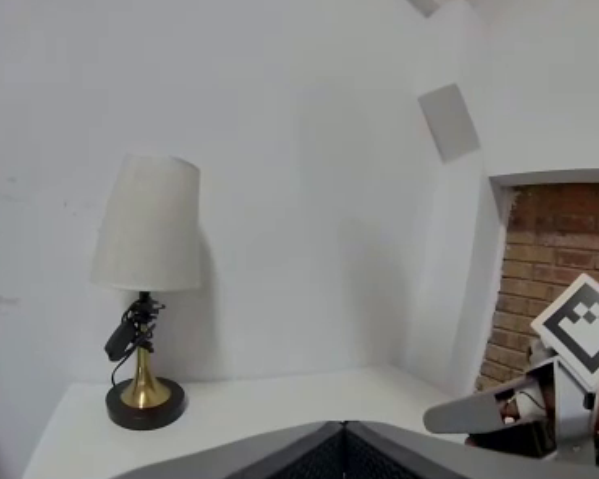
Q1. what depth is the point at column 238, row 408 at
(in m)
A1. Approximately 0.370 meters.

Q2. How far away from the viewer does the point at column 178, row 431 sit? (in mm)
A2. Approximately 286 millimeters.

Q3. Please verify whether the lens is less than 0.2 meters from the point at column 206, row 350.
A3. No.

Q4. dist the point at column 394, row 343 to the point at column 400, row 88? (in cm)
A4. Approximately 83.5 centimeters.

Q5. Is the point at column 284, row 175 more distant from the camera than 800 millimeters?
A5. No.

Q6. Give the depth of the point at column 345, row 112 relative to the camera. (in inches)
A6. Approximately 24.7 inches.

